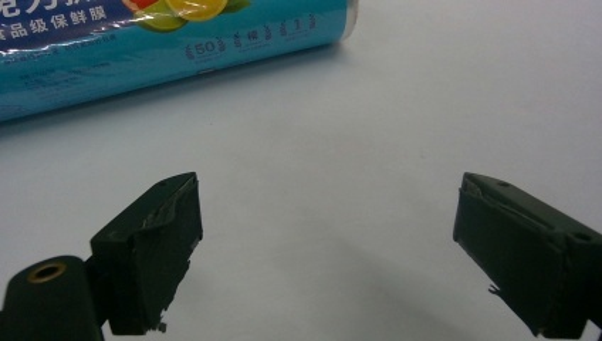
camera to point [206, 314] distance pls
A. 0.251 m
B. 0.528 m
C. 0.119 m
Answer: C
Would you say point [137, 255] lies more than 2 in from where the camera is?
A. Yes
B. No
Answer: A
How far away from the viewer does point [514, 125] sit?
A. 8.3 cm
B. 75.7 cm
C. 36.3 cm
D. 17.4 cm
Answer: D
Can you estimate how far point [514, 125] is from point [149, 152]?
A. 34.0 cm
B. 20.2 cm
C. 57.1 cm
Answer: B
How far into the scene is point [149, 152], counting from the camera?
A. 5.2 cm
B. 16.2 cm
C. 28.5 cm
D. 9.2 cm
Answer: B
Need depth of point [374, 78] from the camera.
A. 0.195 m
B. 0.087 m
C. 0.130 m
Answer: A
